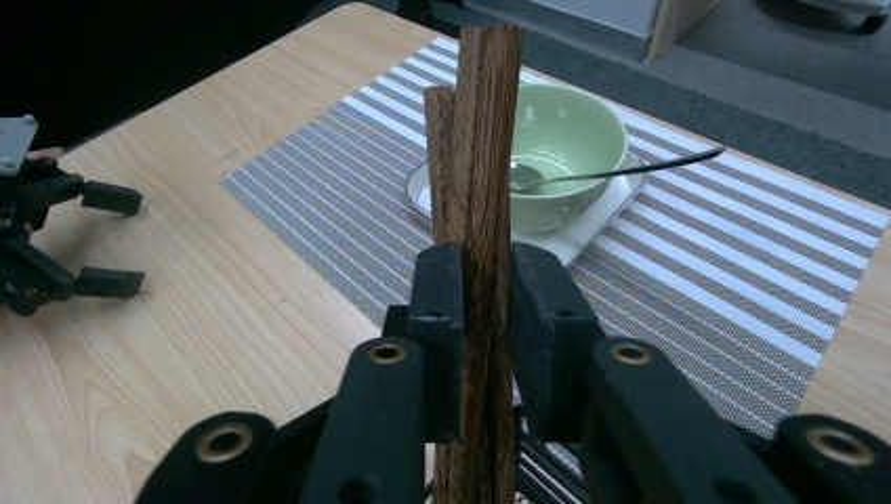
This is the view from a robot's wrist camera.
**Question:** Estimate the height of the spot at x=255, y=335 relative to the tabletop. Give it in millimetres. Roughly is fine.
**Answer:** approx. 0 millimetres

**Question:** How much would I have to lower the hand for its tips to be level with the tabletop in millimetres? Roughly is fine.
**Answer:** approx. 182 millimetres

